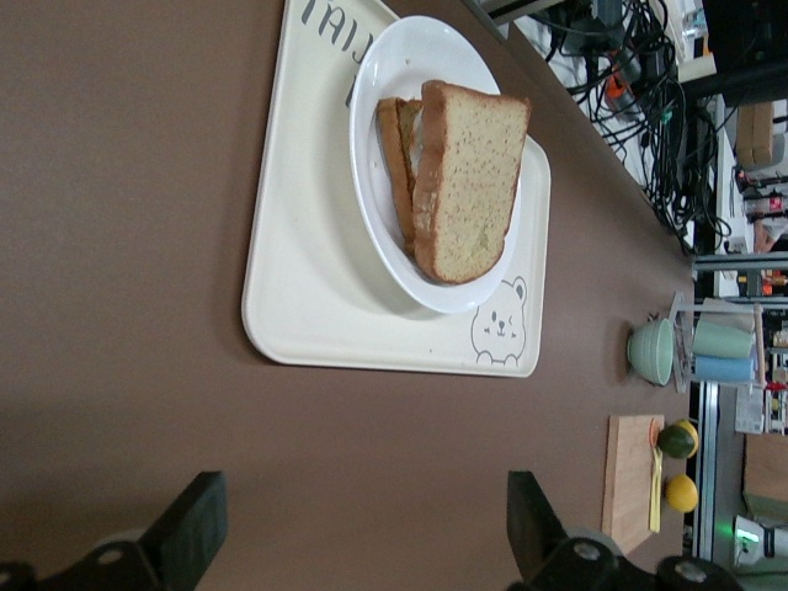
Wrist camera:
how much to nudge the hand left or right for the bread @ (x=474, y=129) right: 6.6 cm
If the hand keeps moving straight where it points, how far until the fingertips are level with the tray @ (x=324, y=304)? ~15.8 cm
The tray @ (x=324, y=304), left or right of the fingertips, and how much? left: 3.9 cm
How far left or right, up or down, and forward or back must the fingertips move to reach the round white plate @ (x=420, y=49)? right: 2.7 cm, up: 23.6 cm, forward: 22.1 cm
How far ahead of the fingertips, along the gripper's axis, is the bread @ (x=474, y=129)? ~19.8 cm
Vertical offset of the tray @ (x=324, y=304) w.r.t. gripper axis, gripper frame. up: 4.6 cm
